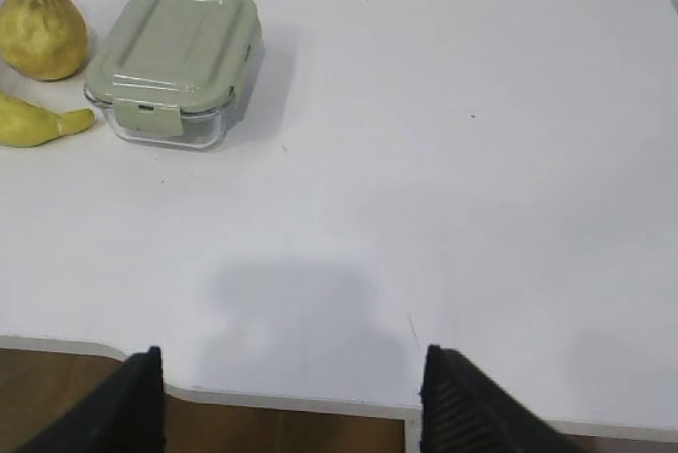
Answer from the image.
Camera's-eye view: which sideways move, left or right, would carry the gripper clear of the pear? Right
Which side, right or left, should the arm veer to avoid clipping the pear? Right
